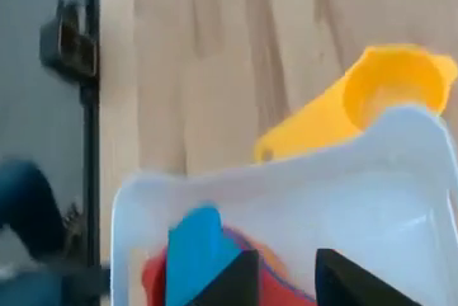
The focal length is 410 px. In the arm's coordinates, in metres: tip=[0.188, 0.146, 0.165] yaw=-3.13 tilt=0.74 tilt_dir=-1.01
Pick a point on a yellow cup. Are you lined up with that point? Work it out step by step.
Yellow cup: pixel (397, 76)
Spot straight below the gripper: (378, 288)
Error right in the picture ≈ 0.025 m
Error up in the picture ≈ 0.136 m
Picture right, in the arm's axes = (cos(yaw), sin(yaw)) = (cos(-3.13), sin(-3.13)) = (-1.000, -0.012)
Picture up, in the arm's axes = (-sin(yaw), cos(yaw)) = (0.012, -1.000)
Move = error right × picture right + error up × picture up = 0.025 × (-1.000, -0.012) + 0.136 × (0.012, -1.000) = (-0.023, -0.136) m
Goal = tip + move = (0.188, 0.146) + (-0.023, -0.136) = (0.165, 0.010) m
Length of the move = √((-0.023)² + (-0.136)²) = 0.138 m
Lined up (within 0.02 m)? 0.138 ≥ 0.02, so no
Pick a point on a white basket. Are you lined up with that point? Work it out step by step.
White basket: pixel (363, 198)
Spot straight below the gripper: (378, 288)
Error right in the picture ≈ -0.005 m
Error up in the picture ≈ 0.058 m
Picture right, in the arm's axes = (cos(yaw), sin(yaw)) = (cos(-3.13), sin(-3.13)) = (-1.000, -0.012)
Picture up, in the arm's axes = (-sin(yaw), cos(yaw)) = (0.012, -1.000)
Move = error right × picture right + error up × picture up = -0.005 × (-1.000, -0.012) + 0.058 × (0.012, -1.000) = (0.006, -0.058) m
Goal = tip + move = (0.188, 0.146) + (0.006, -0.058) = (0.194, 0.088) m
Length of the move = √(0.006² + (-0.058)²) = 0.058 m
Lined up (within 0.02 m)? 0.058 ≥ 0.02, so no
